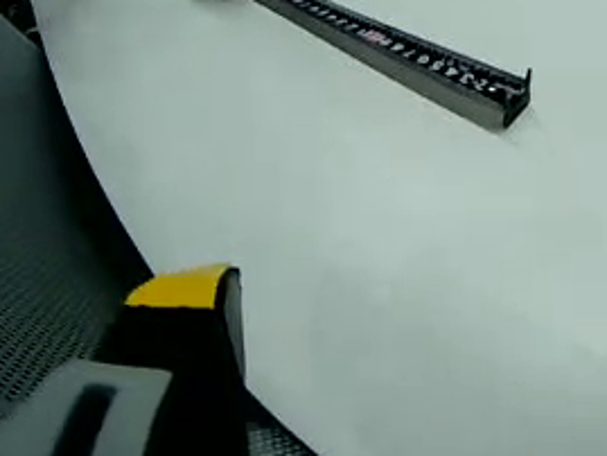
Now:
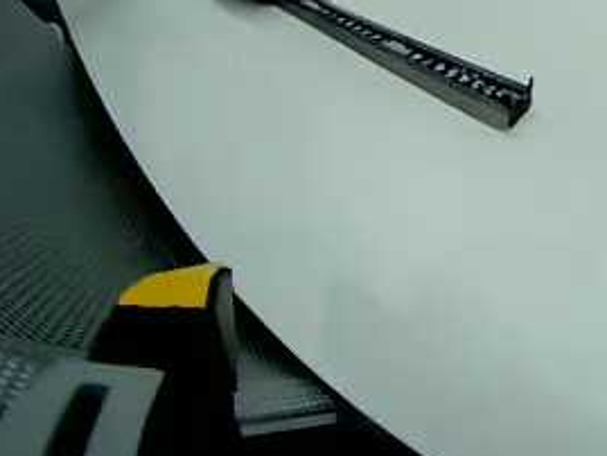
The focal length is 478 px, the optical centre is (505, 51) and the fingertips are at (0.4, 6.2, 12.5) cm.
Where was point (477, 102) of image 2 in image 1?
[466, 98]
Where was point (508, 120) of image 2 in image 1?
[503, 119]
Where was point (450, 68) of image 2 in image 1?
[435, 60]
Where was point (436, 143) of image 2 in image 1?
[420, 147]
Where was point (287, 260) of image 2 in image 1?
[267, 275]
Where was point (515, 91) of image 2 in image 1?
[510, 85]
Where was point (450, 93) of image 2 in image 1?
[436, 89]
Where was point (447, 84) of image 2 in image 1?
[433, 79]
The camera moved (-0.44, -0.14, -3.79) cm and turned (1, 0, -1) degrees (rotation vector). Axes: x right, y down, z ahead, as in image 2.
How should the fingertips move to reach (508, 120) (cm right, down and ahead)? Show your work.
In image 1: (503, 119)
Lens distortion: small
Corrected for the turn = (503, 119) rotated by (-1, 0, 1) degrees = (502, 127)
Disparity in y = 127 - 120 = 7 px, too small to triangulate
Estimated depth: about 27.9 cm
Right of the camera = (x - centre x) * depth / focal length = (508 - 505) * 27.9 / 478 = 0.2 cm
Down from the camera = (y - centre y) * depth / focal length = (120 - 51) * 27.9 / 478 = 4.0 cm
From the fingertips = (right, down, depth) - fingertips = (0.2, 4.0, 27.9) - (0.4, 6.2, 12.5) = (-0.2, -2.2, 15.4) cm
Would closing now pinch that exact spot? no
